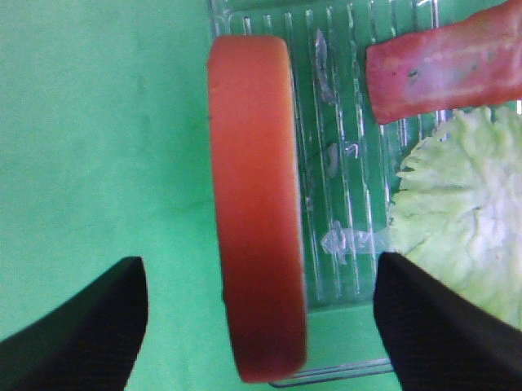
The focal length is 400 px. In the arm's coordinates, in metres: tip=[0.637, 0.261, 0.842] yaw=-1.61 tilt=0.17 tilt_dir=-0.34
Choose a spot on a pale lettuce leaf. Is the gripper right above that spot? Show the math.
Pale lettuce leaf: at (465, 212)
Where the gripper would land: (259, 283)
Offset right in the image ≈ 0.114 m
Offset up in the image ≈ -0.003 m
Image right, in the arm's axes = (cos(yaw), sin(yaw)) = (cos(-1.61), sin(-1.61)) = (-0.039, -0.999)
Image up, in the arm's axes = (-sin(yaw), cos(yaw)) = (0.999, -0.039)
Move = offset right × image right + offset up × image up = 0.114 × (-0.039, -0.999) + (-0.003) × (0.999, -0.039) = (-0.007, -0.114) m
New position = tip + move = (0.637, 0.261) + (-0.007, -0.114) = (0.630, 0.147) m
Distance to move = √((-0.007)² + (-0.114)²) = 0.114 m
Lined up (within 0.02 m)? 0.114 ≥ 0.02, so no
